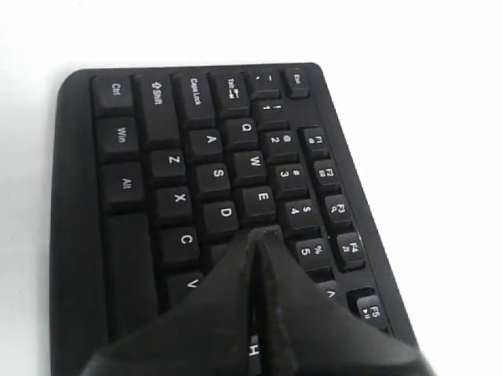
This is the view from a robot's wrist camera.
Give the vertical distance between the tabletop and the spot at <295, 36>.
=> 0.0 cm.
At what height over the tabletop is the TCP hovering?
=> 6.0 cm.
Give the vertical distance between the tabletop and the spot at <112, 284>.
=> 1.8 cm.
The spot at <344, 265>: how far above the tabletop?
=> 2.2 cm.
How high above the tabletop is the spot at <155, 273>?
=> 1.7 cm.
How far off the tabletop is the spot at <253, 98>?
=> 1.8 cm.
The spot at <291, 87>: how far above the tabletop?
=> 2.1 cm.
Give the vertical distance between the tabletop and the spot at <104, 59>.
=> 0.0 cm.
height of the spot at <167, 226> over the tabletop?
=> 1.7 cm.
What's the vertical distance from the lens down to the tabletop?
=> 17.9 cm.
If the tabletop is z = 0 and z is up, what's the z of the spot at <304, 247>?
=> 2.2 cm.
